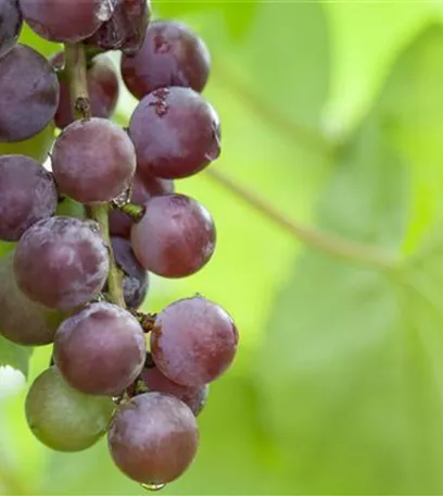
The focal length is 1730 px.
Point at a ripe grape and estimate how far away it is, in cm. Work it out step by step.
Position in the image: (61, 262)
Edges: (16, 277), (105, 247)
Size in the image = sqrt((105 - 16)^2 + (277 - 247)^2) = 94 px
Real size ≈ 1.7 cm
Distance = focal length * real size / size in the image = 1730 * 1.7 / 94 = 31.3 cm
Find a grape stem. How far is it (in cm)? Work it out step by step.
Position in the image: (85, 113)
Edges: (70, 44), (122, 307)
Size in the image = sqrt((122 - 70)^2 + (307 - 44)^2) = 268 px
Real size ≈ 5.2 cm
Distance = focal length * real size / size in the image = 1730 * 5.2 / 268 = 33.6 cm
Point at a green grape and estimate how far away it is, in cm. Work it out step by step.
Position in the image: (65, 413)
Edges: (28, 393), (102, 434)
Size in the image = sqrt((102 - 28)^2 + (434 - 393)^2) = 85 px
Real size ≈ 1.6 cm
Distance = focal length * real size / size in the image = 1730 * 1.6 / 85 = 32.6 cm
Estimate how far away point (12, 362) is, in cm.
35.8
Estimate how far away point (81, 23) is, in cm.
31.5
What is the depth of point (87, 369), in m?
0.310
